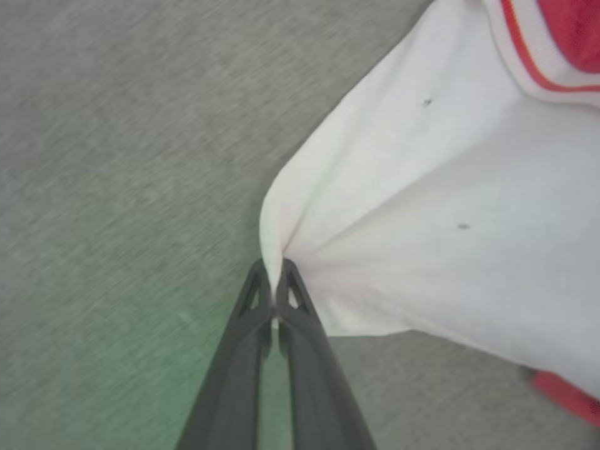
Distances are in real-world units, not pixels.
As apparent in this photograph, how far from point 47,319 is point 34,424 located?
0.037 m

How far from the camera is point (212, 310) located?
0.100 meters

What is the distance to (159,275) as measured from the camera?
10.0 centimetres

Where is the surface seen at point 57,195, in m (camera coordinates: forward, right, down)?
(0.099, -0.084, -0.010)

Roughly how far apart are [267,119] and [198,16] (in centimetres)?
4.5

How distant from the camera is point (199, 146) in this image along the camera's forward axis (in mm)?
101

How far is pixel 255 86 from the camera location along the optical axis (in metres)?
0.102

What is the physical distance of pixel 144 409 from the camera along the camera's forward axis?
0.327 feet

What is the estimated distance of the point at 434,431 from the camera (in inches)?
4.13

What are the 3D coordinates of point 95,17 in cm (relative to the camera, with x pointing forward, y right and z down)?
(10.2, -7.5, -7.6)

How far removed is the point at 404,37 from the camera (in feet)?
0.352

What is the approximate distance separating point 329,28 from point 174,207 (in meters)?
0.081

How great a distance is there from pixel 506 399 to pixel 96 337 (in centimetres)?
14.2

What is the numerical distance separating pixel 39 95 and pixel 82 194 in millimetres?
41

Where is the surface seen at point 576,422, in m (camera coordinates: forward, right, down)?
(0.113, 0.100, 0.071)

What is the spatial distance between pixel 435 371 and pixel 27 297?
14.1 centimetres

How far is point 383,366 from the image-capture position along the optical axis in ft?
0.339

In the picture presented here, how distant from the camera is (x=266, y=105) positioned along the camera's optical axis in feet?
0.334
